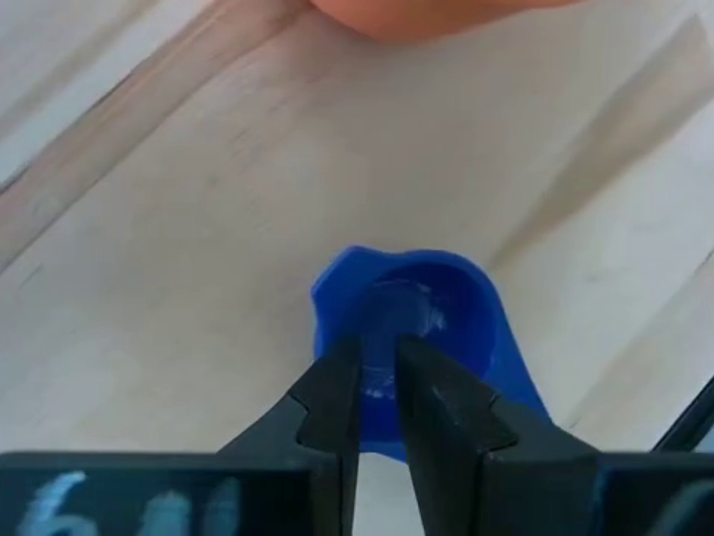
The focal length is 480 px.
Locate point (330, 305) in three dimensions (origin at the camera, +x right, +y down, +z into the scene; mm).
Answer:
(-6, 9, 117)

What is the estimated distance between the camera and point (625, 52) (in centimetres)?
15.8

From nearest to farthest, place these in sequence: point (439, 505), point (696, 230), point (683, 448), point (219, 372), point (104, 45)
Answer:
point (439, 505) → point (104, 45) → point (219, 372) → point (696, 230) → point (683, 448)

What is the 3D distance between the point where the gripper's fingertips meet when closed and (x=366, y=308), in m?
0.025

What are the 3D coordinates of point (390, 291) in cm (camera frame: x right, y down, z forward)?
(0.9, 0.6, 13.5)

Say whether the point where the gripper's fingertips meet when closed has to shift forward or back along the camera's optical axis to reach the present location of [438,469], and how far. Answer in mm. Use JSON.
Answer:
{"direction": "back", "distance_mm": 35}

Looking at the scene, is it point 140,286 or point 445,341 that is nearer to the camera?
point 140,286

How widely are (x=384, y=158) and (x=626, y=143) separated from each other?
0.091 meters

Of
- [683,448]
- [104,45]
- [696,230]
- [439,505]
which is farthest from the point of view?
[683,448]

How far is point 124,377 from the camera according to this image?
11.8 cm

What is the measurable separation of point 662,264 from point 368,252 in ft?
0.431

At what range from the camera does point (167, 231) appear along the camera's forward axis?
11.5 cm

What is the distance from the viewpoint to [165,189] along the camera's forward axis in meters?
0.113

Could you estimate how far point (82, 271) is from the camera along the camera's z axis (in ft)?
0.360

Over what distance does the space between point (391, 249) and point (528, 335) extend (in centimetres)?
6.2

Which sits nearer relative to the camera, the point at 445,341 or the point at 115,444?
the point at 115,444

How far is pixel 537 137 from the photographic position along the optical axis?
15.1 centimetres

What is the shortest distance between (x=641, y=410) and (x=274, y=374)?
155 mm

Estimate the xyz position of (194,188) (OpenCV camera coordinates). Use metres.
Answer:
(-0.040, -0.019, 0.116)

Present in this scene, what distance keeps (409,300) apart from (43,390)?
96 mm

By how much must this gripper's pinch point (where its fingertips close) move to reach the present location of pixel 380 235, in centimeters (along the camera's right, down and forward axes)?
(0.1, -2.9, 2.8)

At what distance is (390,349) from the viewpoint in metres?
0.138

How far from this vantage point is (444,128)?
0.139m

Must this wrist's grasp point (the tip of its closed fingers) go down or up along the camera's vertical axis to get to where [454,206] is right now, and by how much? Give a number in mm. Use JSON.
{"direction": "up", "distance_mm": 38}

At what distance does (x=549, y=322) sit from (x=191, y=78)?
136 mm

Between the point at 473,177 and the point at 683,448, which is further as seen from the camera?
the point at 683,448

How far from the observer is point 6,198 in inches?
3.98
